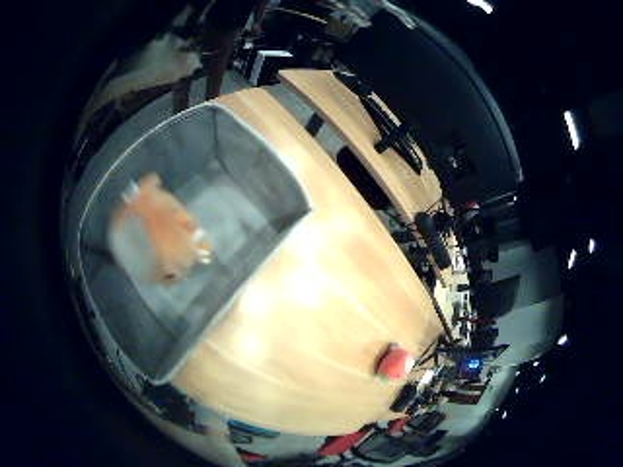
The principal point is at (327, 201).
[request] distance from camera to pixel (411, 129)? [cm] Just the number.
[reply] 42.6
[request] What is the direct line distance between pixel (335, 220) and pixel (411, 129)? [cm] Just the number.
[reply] 42.5
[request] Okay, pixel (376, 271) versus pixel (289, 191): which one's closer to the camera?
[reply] pixel (289, 191)
